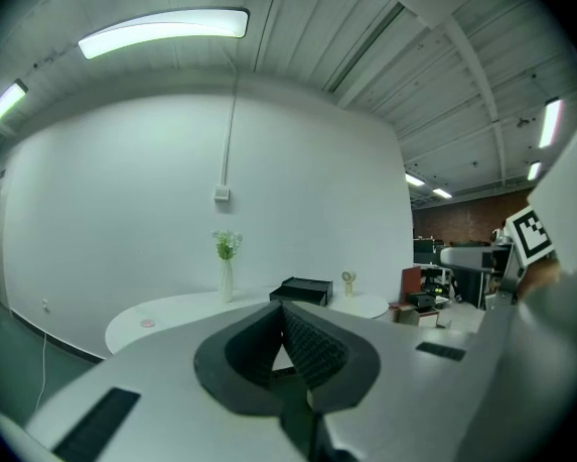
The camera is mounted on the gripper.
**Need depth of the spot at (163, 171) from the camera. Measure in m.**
Approximately 0.69 meters.

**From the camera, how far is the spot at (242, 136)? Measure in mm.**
Approximately 845 millimeters.

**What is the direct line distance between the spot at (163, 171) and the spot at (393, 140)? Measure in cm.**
Approximately 207 centimeters.

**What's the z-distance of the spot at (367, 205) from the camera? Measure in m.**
Approximately 1.13 meters.

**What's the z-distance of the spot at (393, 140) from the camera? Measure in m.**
Approximately 1.32 meters.

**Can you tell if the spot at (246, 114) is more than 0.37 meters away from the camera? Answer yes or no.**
Yes.

